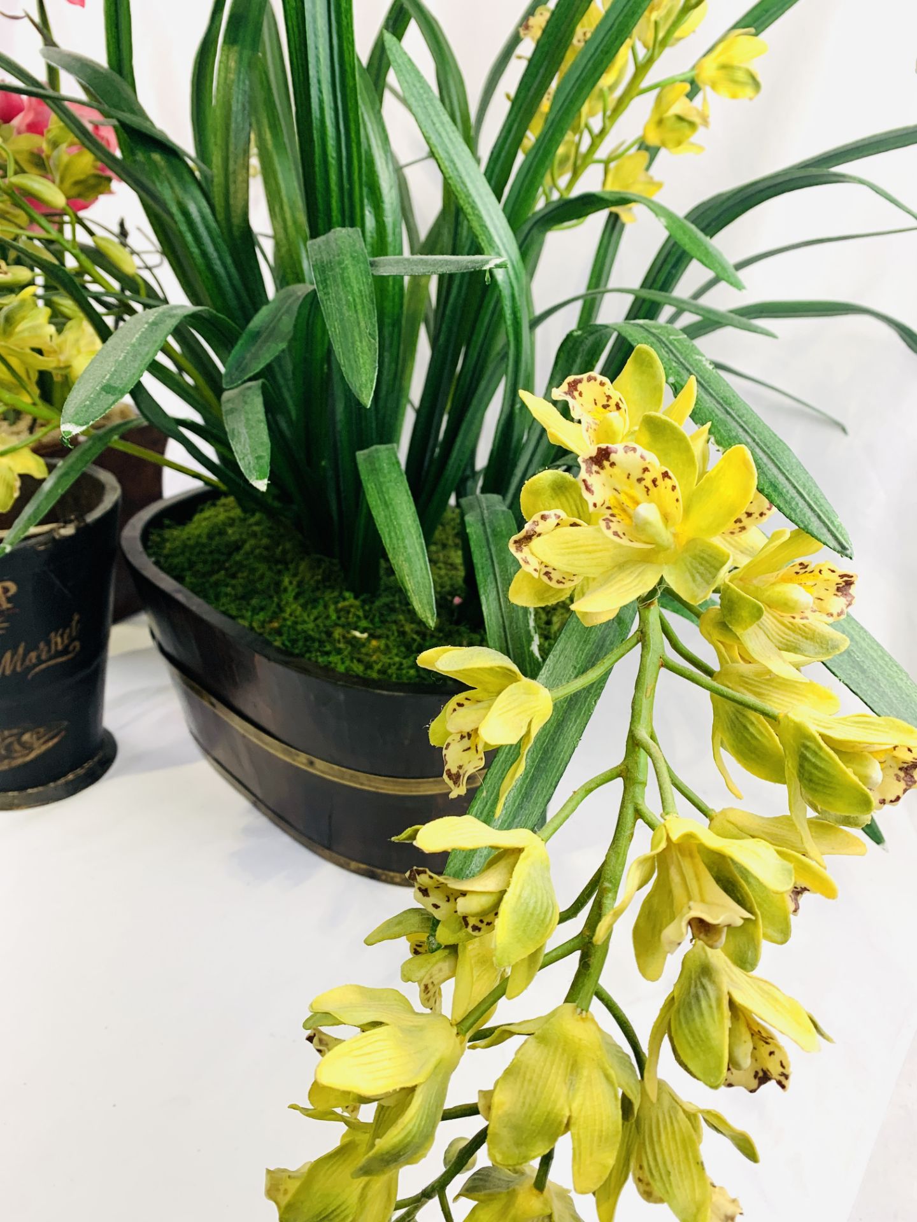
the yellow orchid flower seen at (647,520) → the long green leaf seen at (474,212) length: 25.5 cm
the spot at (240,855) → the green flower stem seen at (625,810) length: 48.3 cm
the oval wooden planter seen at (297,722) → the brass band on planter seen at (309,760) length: 3.5 cm
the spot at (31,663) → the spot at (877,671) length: 58.1 cm
